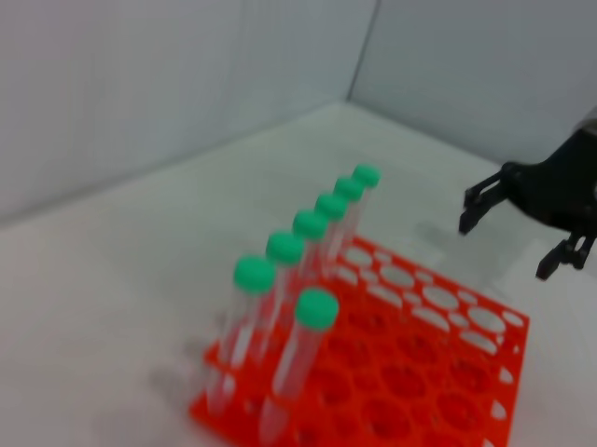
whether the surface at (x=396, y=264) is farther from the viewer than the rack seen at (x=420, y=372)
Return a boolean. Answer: true
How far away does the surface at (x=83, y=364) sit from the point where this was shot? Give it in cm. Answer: I'd say 35.4cm.
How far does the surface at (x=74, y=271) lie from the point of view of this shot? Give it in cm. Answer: Looks like 42.0cm.
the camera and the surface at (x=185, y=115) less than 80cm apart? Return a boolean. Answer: true
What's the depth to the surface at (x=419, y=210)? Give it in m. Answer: Its depth is about 0.670m.
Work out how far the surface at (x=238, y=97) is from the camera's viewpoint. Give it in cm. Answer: Around 65.9cm.
